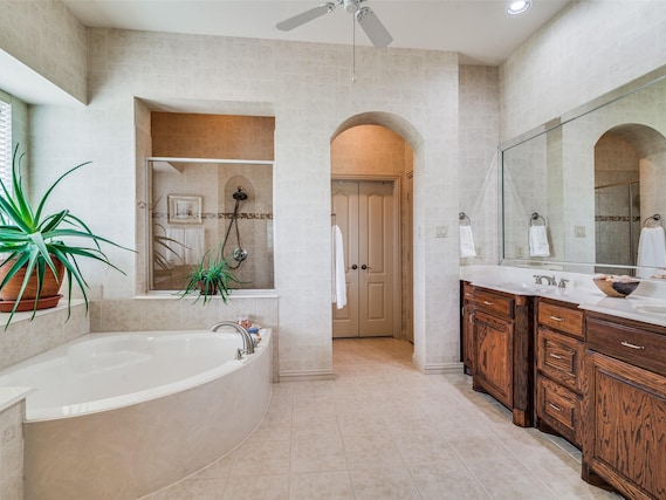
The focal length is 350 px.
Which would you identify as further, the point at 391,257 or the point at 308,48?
the point at 391,257

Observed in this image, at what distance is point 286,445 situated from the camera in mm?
2051

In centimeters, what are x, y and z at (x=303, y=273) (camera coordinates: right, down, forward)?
(-25, 20, 306)

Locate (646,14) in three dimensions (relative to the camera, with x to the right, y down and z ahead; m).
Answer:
(1.82, -1.36, 2.03)

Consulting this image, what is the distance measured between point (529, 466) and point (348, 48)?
129 inches

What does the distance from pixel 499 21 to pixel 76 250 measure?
11.6ft

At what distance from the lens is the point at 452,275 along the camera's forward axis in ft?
10.6

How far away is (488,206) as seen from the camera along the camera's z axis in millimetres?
3430

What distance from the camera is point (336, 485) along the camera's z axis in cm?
171

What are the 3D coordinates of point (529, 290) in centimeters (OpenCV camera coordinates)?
(130, 27, 232)

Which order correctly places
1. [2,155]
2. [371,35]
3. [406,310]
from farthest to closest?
1. [406,310]
2. [2,155]
3. [371,35]

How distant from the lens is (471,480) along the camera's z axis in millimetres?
1737

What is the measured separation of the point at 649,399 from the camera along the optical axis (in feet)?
4.53

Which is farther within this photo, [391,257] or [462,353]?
[391,257]

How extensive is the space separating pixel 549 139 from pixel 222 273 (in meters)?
2.90

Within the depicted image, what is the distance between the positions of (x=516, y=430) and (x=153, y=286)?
9.87ft

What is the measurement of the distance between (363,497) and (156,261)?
252 cm

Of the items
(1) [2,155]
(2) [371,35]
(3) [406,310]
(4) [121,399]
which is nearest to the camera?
(4) [121,399]

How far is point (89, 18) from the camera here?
274 cm

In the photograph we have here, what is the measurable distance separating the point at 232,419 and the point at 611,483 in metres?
1.87

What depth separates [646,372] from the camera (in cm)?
140

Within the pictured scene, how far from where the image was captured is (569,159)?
2.58 meters

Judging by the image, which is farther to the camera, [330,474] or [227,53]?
[227,53]
